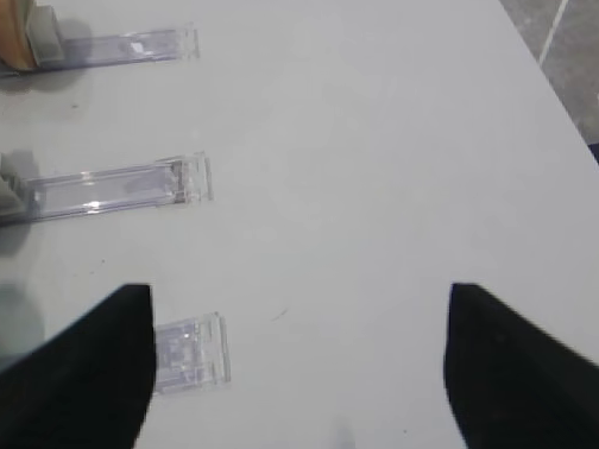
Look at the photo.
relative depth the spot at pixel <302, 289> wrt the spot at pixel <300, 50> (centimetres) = -12
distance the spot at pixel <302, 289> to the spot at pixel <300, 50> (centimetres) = 22
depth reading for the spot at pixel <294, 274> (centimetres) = 36
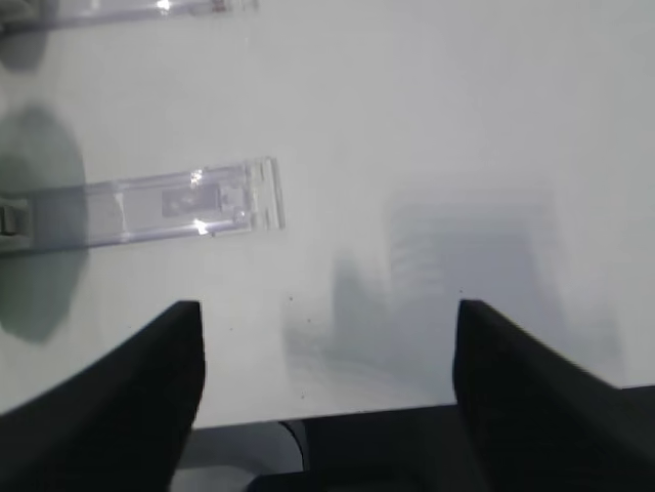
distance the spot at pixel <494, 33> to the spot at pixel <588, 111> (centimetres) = 7
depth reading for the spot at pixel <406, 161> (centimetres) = 27
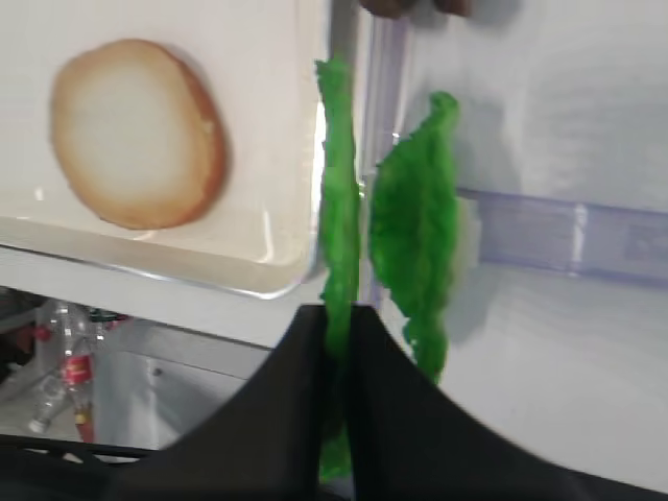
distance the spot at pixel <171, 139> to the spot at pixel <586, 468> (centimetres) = 26
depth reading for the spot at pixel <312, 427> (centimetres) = 8
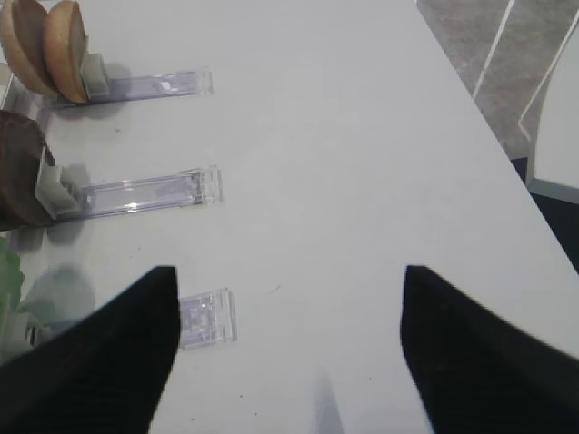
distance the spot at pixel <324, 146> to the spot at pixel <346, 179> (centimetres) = 4
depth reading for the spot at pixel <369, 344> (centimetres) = 32
